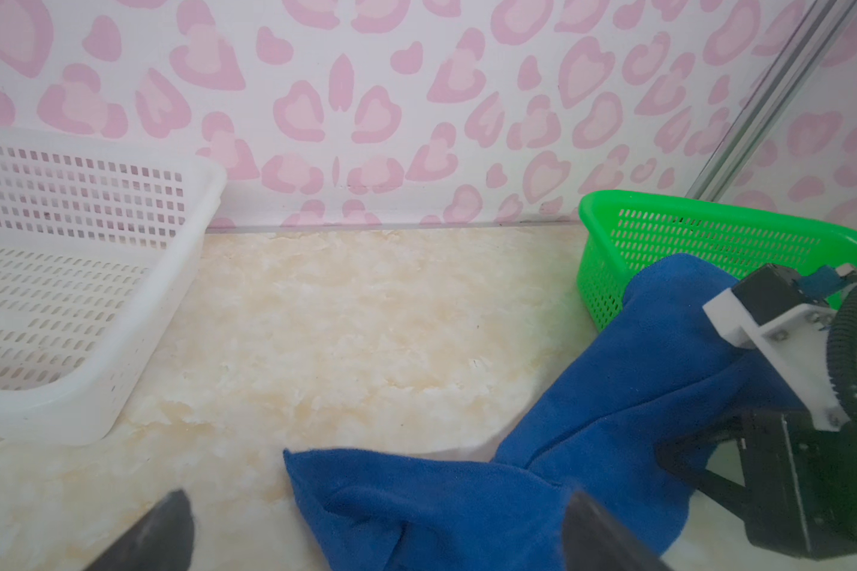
Query: Seen from my wrist camera, is the blue towel located at (x=433, y=534) above or below my line, and how far? A rough figure will do.
Result: About 156 mm down.
Query: left or right to line up w/ the blue towel located at (x=433, y=534)?
Result: Right.
Query: Give the along-axis distance from the fingertip plane to the blue towel located at (x=433, y=534). A rough figure will do.
Result: It's 99 mm.
